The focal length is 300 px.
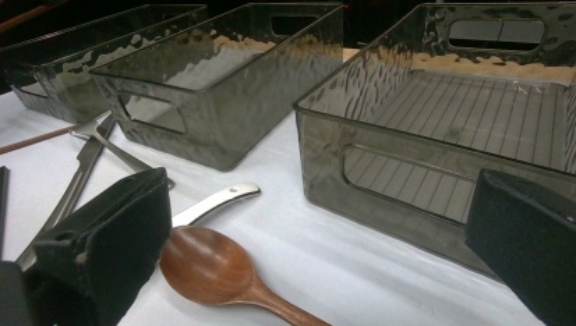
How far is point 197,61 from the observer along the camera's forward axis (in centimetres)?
38.9

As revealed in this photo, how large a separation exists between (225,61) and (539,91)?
370 mm

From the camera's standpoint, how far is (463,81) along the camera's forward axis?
1.098ft

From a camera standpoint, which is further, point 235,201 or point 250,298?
point 235,201

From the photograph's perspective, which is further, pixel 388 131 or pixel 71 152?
pixel 71 152

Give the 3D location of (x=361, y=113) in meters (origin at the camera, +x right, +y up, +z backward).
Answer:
(0.066, 0.044, -0.270)

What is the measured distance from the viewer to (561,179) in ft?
0.373

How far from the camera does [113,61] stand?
299 millimetres

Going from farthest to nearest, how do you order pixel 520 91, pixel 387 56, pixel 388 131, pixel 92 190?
pixel 520 91 > pixel 387 56 > pixel 92 190 > pixel 388 131

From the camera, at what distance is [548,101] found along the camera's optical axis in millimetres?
286

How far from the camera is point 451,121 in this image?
10.96 inches

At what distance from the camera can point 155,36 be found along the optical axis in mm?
412

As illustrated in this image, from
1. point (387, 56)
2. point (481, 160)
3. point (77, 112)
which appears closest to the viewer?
point (481, 160)

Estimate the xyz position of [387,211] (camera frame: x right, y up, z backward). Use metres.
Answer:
(0.058, -0.028, -0.178)

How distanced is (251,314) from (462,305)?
0.358 feet

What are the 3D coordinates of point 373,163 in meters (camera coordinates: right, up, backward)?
(0.068, -0.001, -0.243)

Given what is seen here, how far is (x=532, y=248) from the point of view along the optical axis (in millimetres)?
66

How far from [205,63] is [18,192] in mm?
246

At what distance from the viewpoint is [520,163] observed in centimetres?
11.8

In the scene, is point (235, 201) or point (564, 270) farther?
point (235, 201)

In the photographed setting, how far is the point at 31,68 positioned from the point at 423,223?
419 millimetres

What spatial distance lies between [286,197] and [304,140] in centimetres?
6.1
